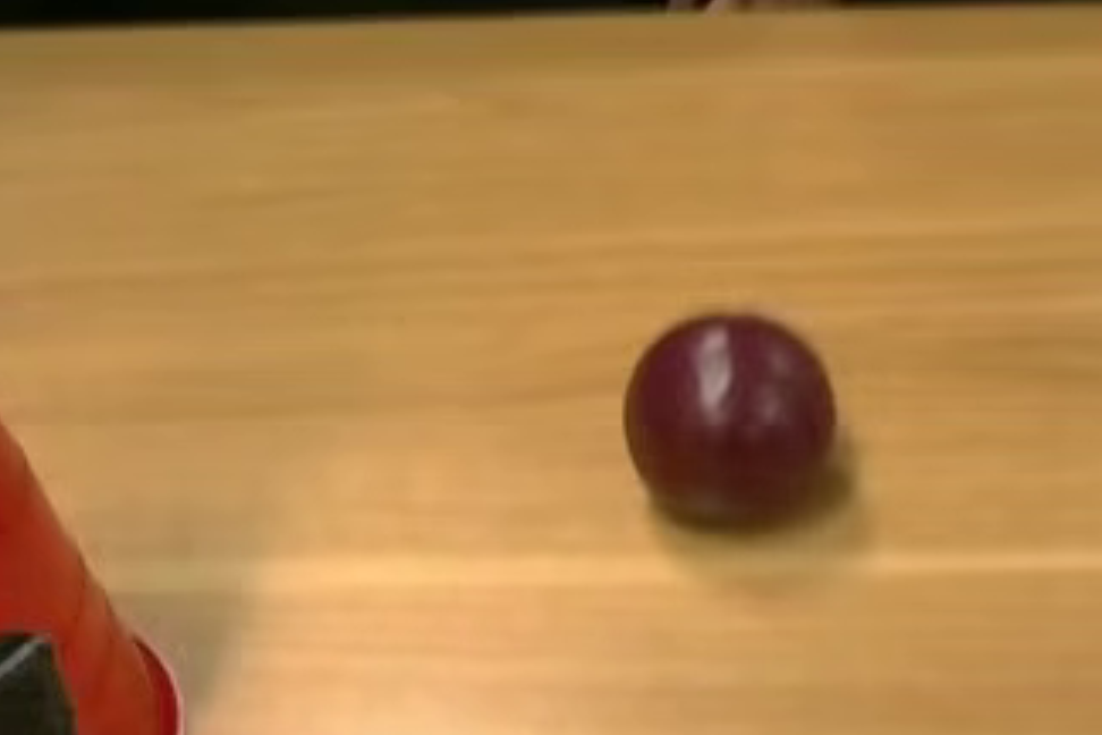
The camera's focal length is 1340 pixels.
If the camera panned left, would the dark purple ball's distance from the centre of the view grow? yes
When the dark purple ball is dragged toward the photo's centre, which side of it leads, left or right? left
